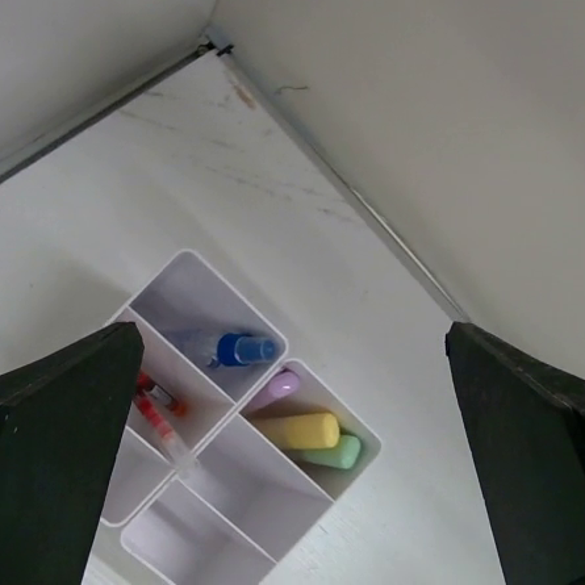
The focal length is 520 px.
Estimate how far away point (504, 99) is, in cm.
41.6
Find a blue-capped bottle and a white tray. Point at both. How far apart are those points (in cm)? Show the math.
Blue-capped bottle: pixel (209, 349), depth ≈ 35.7 cm
White tray: pixel (212, 515), depth ≈ 34.8 cm
Offset across the image ≈ 11.3 cm
Depth offset = 35.7 - 34.8 = 0.9 cm
Total distance = sqrt(offset across the image^2 + depth offset^2) = sqrt(11.3^2 + 0.9^2) = 11.3 cm
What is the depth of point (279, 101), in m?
0.568
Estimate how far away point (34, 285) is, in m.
0.394
